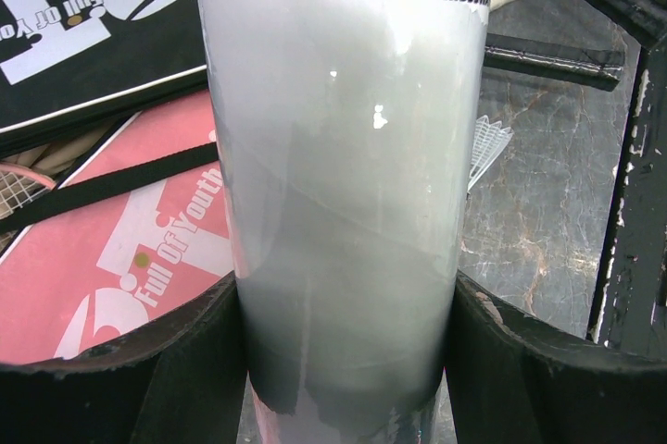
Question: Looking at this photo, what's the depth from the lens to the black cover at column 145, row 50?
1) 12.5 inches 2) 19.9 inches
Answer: 1)

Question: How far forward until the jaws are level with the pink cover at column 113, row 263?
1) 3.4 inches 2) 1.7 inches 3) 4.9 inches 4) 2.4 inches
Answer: 1)

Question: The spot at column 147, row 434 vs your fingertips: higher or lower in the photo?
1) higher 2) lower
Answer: 2)

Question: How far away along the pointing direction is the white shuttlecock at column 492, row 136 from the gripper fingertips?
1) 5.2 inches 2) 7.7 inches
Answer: 2)

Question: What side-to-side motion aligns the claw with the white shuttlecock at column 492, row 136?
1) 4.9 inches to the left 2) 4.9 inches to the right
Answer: 2)

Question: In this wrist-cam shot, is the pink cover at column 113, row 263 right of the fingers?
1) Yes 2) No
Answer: 2)

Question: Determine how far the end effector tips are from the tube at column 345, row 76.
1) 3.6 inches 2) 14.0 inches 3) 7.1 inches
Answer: 1)

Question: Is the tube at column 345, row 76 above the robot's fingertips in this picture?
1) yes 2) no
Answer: 1)

